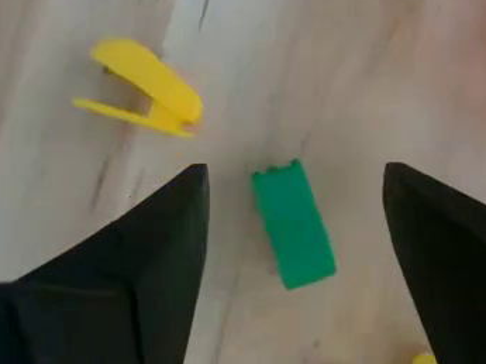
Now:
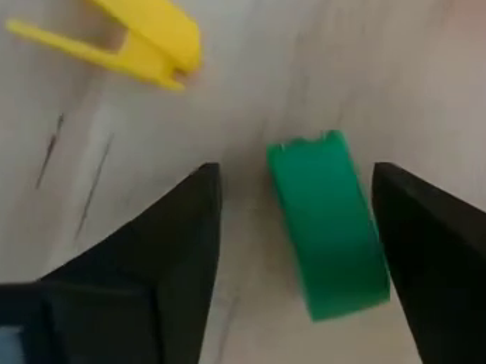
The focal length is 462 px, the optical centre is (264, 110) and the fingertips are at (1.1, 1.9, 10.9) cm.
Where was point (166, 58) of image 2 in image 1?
[178, 118]
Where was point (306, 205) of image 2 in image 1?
[278, 212]
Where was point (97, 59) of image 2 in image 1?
[133, 120]
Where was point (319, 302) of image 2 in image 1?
[289, 277]
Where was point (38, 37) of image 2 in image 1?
[93, 108]
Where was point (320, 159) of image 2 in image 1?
[287, 181]
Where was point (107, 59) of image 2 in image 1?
[139, 120]
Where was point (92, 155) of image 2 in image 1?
[129, 185]
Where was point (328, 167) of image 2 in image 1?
[293, 186]
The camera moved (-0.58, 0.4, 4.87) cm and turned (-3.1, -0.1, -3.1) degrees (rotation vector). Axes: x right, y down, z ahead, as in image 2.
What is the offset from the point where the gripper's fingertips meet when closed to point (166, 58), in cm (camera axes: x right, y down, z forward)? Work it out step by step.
In image 1: (178, 118)
Lens distortion: small
Corrected for the turn = (178, 118) rotated by (3.1, 0.1, 3.1) degrees = (179, 88)
Shift in y = 88 - 58 = 30 px
Pixels from centre = 88 - 110 = -22 px
Depth = (focal length * move down - pixels from centre * move ahead) / shift = (462 * 0.4 - (-22) * 4.87) / 30 = (184.8 - (-107.14)) / 30 = 291.94 / 30 = 9.7 cm
Right of the camera = (x - centre x) * depth / focal length = (166 - 264) * 9.7 / 462 = -2.1 cm
Down from the camera = (y - centre y) * depth / focal length = (58 - 110) * 9.7 / 462 = -1.1 cm
From the fingertips = (right, down, depth) - fingertips = (-2.1, -1.1, 9.7) - (1.1, 1.9, 10.9) = (-3.2, -3.0, -1.2) cm
Is that point where the fingertips would close? no
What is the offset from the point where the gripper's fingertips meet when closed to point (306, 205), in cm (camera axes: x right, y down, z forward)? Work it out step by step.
In image 1: (278, 212)
Lens distortion: small
Corrected for the turn = (278, 212) rotated by (3.1, 0.1, 3.1) degrees = (274, 187)
Shift in x = 274 - 306 = -32 px
Pixels from centre = 274 - 264 = 10 px
Depth = (focal length * move right - pixels from centre * move ahead) / shift = (462 * (-0.58) - 10 * 4.87) / (-32) = (-267.96 - 48.7) / (-32) = -316.66 / (-32) = 9.9 cm
Right of the camera = (x - centre x) * depth / focal length = (306 - 264) * 9.9 / 462 = 0.9 cm
Down from the camera = (y - centre y) * depth / focal length = (205 - 110) * 9.9 / 462 = 2.0 cm
From the fingertips = (right, down, depth) - fingertips = (0.9, 2.0, 9.9) - (1.1, 1.9, 10.9) = (-0.2, 0.1, -1.0) cm
Is that point where the fingertips would close? yes
